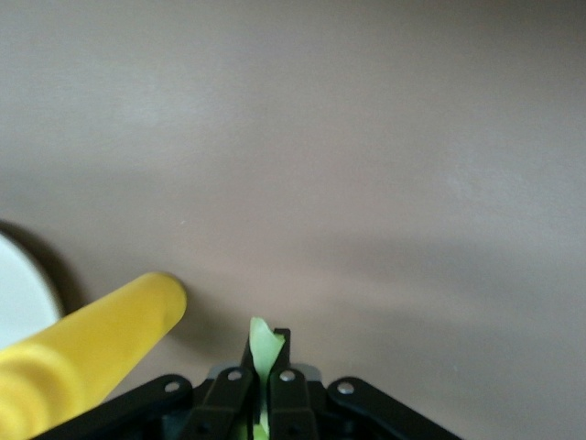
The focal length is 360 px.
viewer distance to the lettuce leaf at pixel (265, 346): 14.1 cm
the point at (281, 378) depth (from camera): 11.6 cm
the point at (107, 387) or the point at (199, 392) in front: the point at (199, 392)
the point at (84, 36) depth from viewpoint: 25.5 cm
